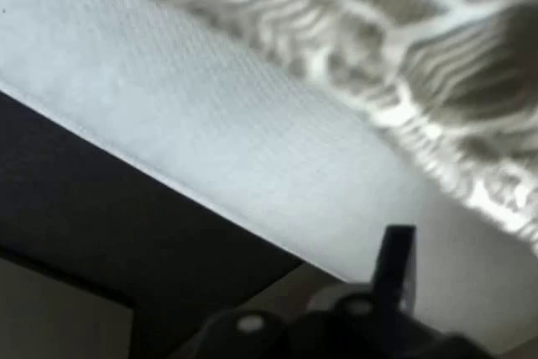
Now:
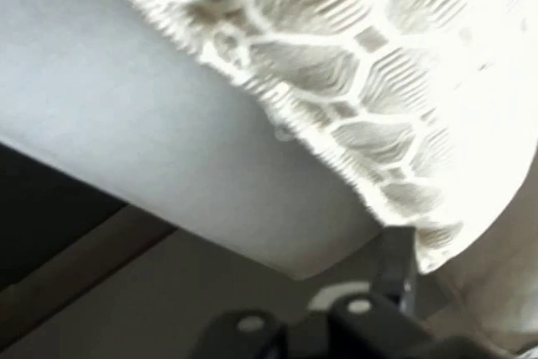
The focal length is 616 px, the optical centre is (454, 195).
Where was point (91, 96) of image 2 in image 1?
[304, 172]
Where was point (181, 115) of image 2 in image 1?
[388, 190]
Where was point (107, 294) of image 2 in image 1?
hidden
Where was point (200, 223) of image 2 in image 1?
hidden
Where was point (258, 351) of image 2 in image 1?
on the gripper
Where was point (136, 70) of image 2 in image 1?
[348, 145]
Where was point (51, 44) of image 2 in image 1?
[272, 123]
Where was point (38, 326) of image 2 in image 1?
out of view
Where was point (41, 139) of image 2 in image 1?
[255, 214]
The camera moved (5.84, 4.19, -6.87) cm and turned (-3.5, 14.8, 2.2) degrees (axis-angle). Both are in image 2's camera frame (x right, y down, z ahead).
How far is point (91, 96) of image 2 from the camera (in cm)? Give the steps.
Match in image 1: (304, 172)
Lens distortion: small
Corrected for the turn = (304, 172) rotated by (3.5, -14.8, -2.2) degrees = (117, 139)
Disparity in y = 139 - 96 = 43 px
Pixels from centre = 139 - 195 = -56 px
Depth = (focal length * move down - pixels from centre * move ahead) / disparity = (616 * 4.19 - (-56) * (-6.87)) / 43 = (2581.04 - 384.72) / 43 = 2196.32 / 43 = 51.1 cm
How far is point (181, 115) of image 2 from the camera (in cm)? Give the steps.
Match in image 1: (388, 190)
Lens distortion: small
Corrected for the turn = (388, 190) rotated by (3.5, -14.8, -2.2) degrees = (217, 156)
Disparity in y = 156 - 115 = 41 px
Pixels from centre = 156 - 195 = -39 px
Depth = (focal length * move down - pixels from centre * move ahead) / disparity = (616 * 4.19 - (-39) * (-6.87)) / 41 = (2581.04 - 267.93) / 41 = 2313.11 / 41 = 56.4 cm
